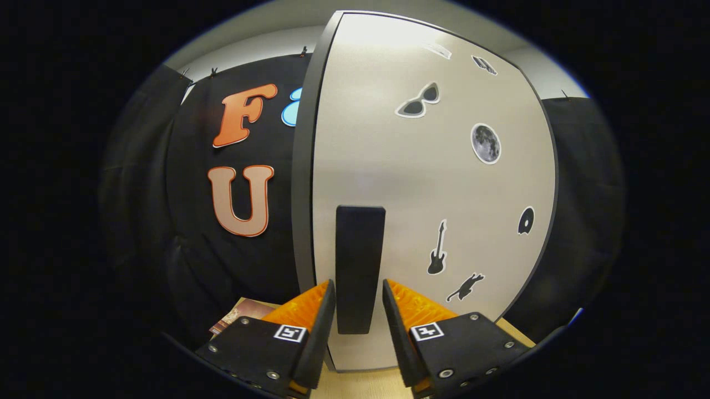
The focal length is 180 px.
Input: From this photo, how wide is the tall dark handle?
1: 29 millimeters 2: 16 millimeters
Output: 1
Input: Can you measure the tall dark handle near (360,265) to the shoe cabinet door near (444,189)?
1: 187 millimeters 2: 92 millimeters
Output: 2
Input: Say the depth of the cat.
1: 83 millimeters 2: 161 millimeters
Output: 2
